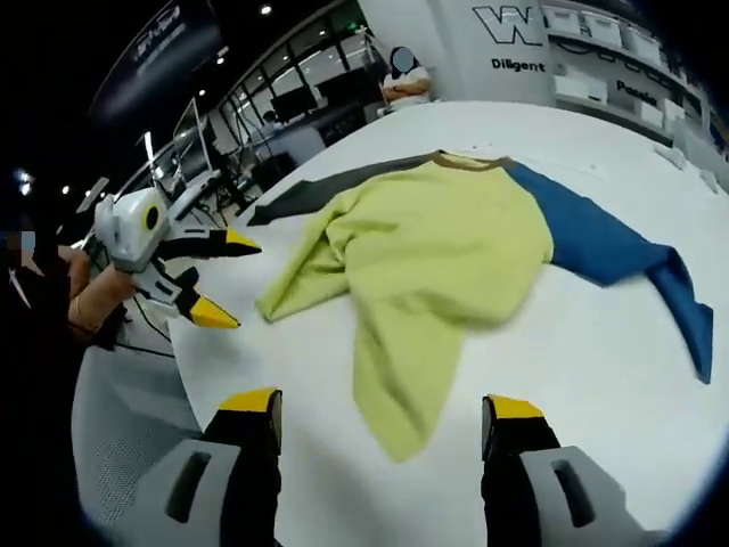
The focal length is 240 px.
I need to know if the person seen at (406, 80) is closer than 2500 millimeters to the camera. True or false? true
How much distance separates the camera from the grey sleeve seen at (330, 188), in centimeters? Relative to the camera, the grey sleeve seen at (330, 188) sits at a depth of 40.5 centimeters.
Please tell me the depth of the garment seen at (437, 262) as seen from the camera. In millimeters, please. In camera coordinates, the garment seen at (437, 262) has a depth of 214 millimeters.
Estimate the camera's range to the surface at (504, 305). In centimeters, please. The distance between the lens and the surface at (504, 305) is 16.7 centimeters.
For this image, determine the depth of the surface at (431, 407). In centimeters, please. In camera coordinates, the surface at (431, 407) has a depth of 13.9 centimeters.
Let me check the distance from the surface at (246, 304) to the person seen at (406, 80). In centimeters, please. In the real scene, the surface at (246, 304) and the person seen at (406, 80) are separated by 216.0 centimeters, point to point.
